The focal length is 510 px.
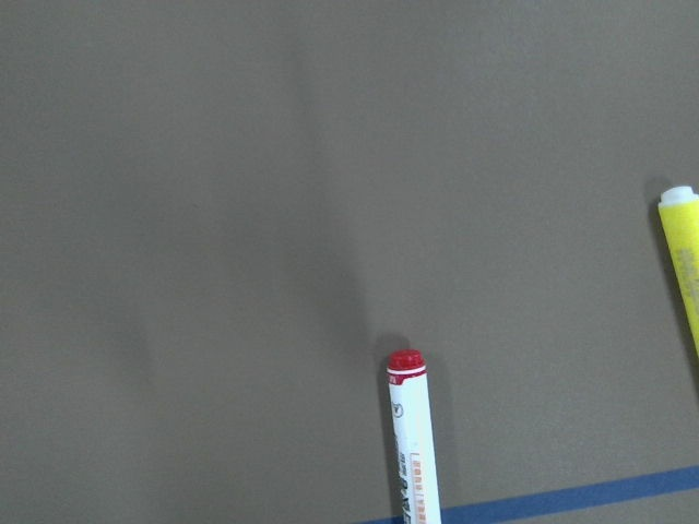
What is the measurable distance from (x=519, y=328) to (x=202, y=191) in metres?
0.144

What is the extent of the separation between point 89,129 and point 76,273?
0.059 m

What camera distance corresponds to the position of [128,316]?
20.8 centimetres

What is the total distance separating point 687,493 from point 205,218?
238mm

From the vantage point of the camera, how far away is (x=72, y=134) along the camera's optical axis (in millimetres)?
204

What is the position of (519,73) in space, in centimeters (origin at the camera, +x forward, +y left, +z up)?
(21.0, -7.0, 7.9)

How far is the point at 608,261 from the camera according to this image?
21.5 cm

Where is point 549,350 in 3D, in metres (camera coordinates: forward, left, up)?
(0.215, -0.085, -0.037)

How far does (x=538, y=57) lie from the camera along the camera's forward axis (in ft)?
0.689

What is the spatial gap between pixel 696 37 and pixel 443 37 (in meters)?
0.108

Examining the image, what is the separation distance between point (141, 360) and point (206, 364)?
0.027 m

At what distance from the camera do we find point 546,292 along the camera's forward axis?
0.214 metres

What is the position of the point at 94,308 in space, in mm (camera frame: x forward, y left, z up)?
(208, 104, -18)

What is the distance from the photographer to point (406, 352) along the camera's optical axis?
20.7 cm

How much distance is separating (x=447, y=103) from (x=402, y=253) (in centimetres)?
6.5

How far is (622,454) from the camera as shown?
21.8cm

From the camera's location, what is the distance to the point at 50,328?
20.7 cm

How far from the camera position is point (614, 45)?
8.30 inches
